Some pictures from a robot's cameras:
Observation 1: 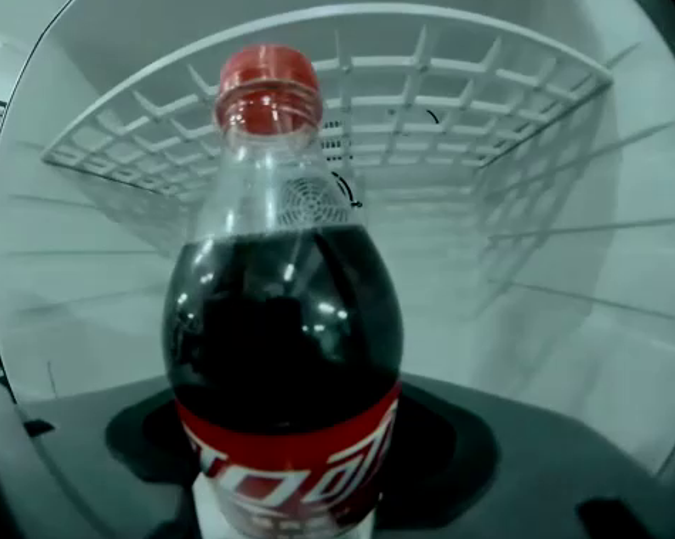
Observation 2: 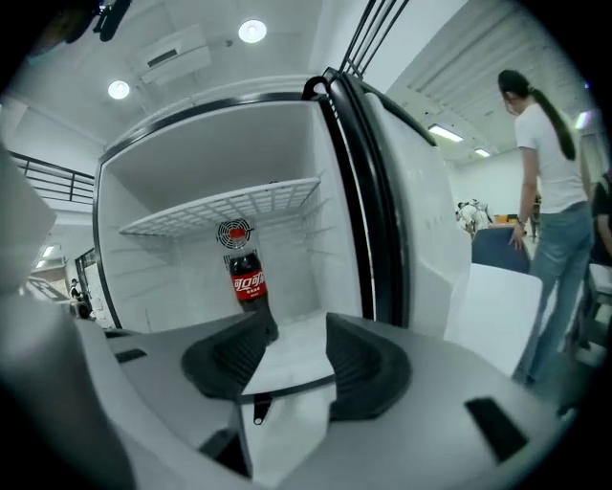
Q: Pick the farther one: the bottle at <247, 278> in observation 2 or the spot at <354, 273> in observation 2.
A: The bottle at <247, 278> in observation 2
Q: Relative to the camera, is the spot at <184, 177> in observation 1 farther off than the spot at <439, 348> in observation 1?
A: No
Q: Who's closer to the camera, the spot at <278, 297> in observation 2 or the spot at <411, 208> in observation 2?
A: The spot at <411, 208> in observation 2
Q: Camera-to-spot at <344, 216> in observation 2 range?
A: 0.179m
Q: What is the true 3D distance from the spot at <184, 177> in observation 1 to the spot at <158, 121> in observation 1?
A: 0.097m
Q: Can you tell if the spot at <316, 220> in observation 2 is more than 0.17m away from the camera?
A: Yes
